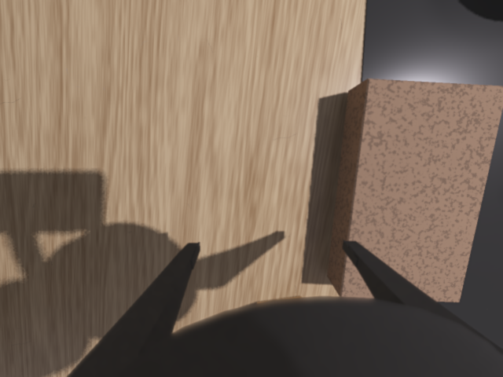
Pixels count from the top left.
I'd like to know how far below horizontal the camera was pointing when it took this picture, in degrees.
81°
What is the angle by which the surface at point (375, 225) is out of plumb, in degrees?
90°
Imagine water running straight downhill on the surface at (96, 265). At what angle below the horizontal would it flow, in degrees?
0°
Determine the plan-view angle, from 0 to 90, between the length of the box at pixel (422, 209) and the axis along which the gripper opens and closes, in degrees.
86°
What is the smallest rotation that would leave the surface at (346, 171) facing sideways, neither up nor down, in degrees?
0°
